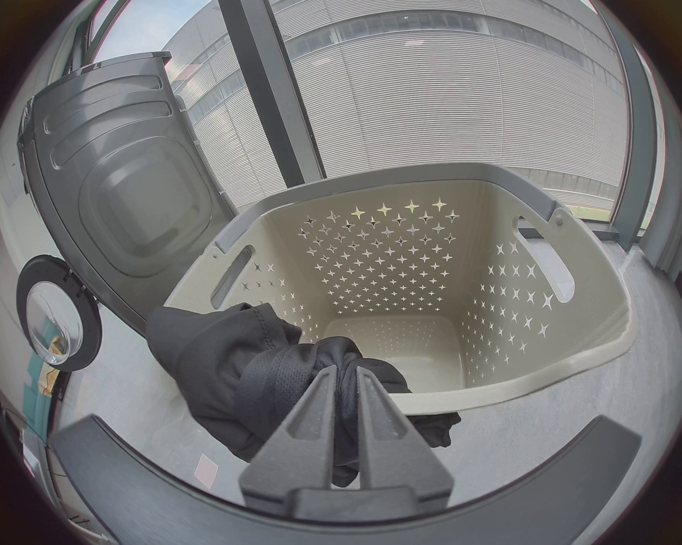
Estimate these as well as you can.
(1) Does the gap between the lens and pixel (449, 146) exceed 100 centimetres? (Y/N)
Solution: N
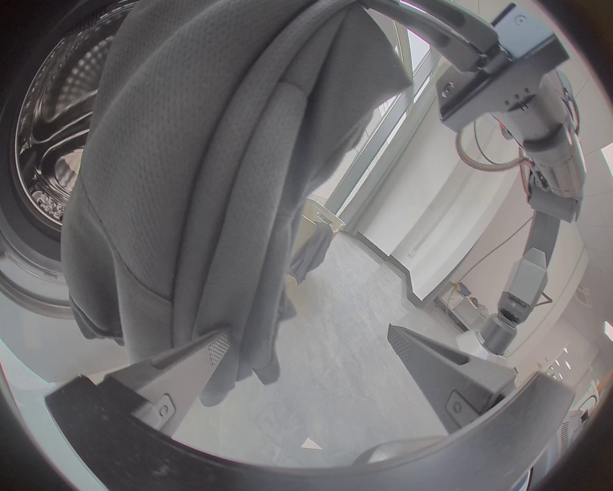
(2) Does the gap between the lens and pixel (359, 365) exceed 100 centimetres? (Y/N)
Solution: N
